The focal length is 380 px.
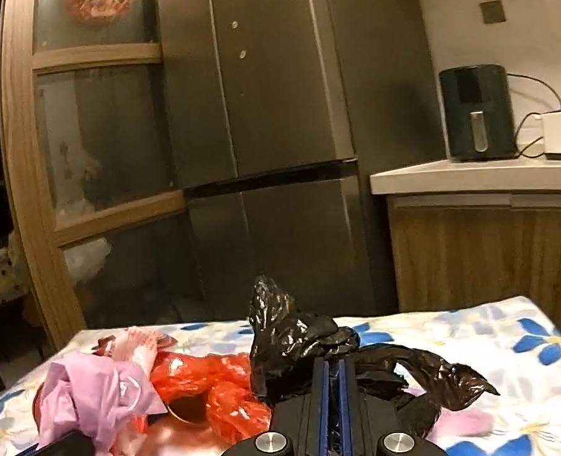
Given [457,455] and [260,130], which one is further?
[260,130]

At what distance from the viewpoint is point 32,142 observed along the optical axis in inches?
39.72

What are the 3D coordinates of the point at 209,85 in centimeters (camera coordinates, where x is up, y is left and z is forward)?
(44.1, 22.8, 110.4)

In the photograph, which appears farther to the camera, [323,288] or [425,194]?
[323,288]

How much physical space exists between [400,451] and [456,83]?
116.5 cm

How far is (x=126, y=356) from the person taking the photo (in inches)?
11.16

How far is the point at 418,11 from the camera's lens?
3.893 feet

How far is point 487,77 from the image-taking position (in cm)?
96.1

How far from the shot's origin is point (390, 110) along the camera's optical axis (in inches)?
39.71

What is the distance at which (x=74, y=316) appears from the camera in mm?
1095

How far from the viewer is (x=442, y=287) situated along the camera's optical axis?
2.856 ft

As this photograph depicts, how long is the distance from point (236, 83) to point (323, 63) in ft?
0.977

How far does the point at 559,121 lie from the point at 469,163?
0.950 ft

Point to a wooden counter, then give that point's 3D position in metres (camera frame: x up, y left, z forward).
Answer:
(555, 172), at (0.131, -0.542, 0.610)

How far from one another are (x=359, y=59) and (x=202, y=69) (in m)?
0.495

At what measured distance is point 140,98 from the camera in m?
1.342

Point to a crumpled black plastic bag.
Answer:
[300, 346]

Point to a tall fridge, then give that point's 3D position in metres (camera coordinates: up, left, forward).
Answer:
(275, 97), at (0.331, 0.018, 0.927)

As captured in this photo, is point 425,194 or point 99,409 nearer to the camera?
point 99,409

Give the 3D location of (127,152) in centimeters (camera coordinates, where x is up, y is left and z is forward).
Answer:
(29.1, 57.5, 132.5)
